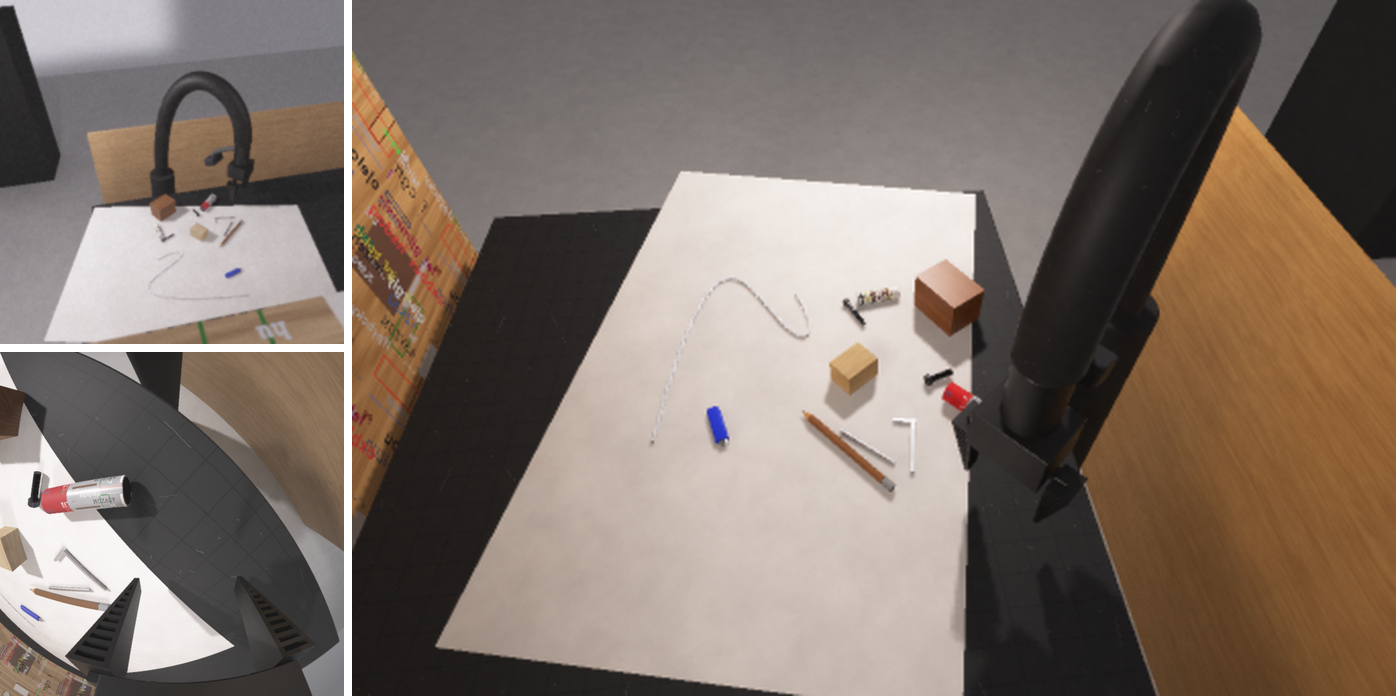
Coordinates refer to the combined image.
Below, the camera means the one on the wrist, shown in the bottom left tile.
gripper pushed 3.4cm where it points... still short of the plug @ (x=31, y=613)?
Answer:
no
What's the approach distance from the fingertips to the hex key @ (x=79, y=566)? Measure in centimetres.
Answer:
about 2.1cm
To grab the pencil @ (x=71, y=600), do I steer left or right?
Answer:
left
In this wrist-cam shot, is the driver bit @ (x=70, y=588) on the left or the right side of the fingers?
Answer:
left
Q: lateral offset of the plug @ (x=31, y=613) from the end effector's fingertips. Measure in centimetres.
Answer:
left by 25.0cm
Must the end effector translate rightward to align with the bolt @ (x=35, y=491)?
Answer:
no
